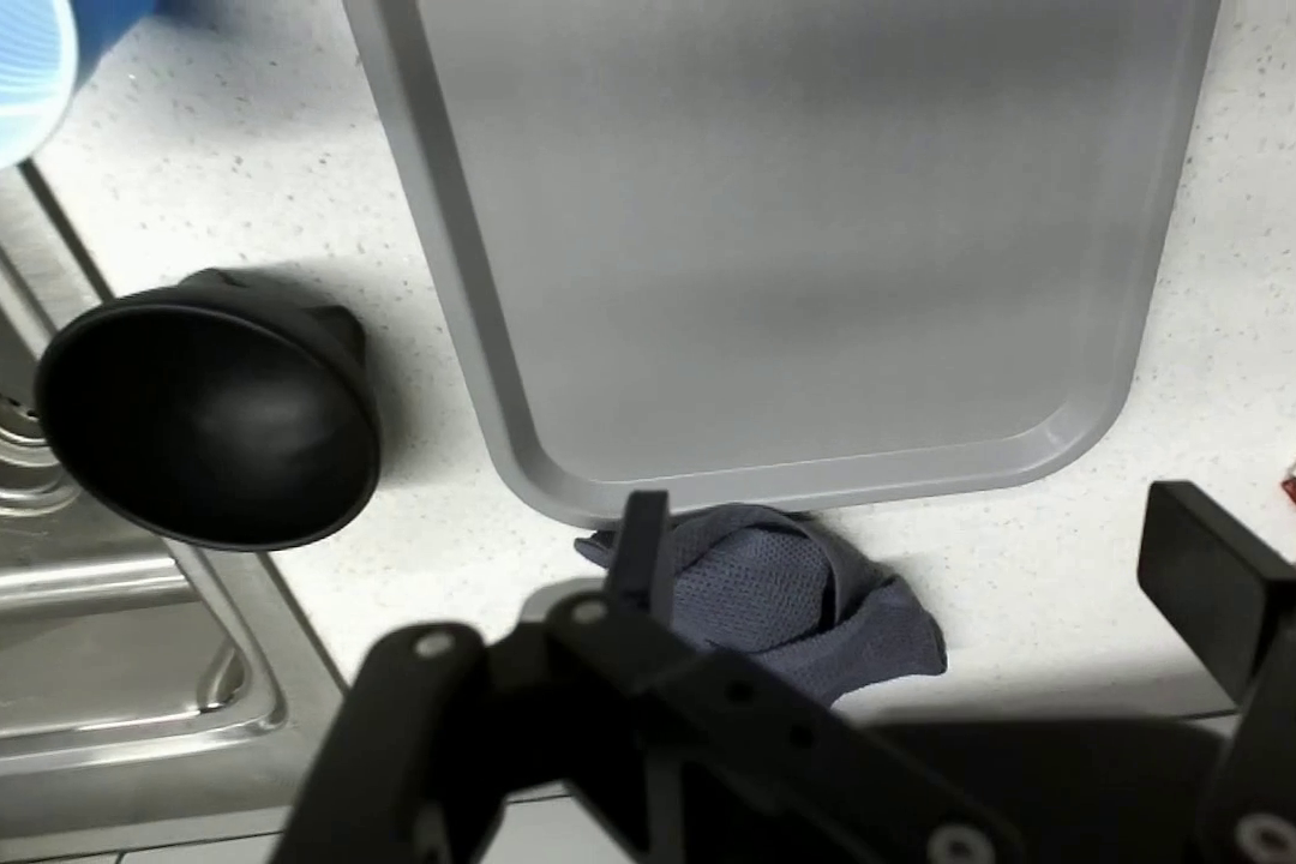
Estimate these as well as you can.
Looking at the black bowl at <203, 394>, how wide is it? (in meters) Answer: Looks like 0.12 meters.
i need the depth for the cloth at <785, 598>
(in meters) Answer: Approximately 0.45 meters.
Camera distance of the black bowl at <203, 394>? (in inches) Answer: It's 15 inches away.
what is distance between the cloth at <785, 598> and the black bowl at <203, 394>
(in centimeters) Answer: Just about 28 centimeters.
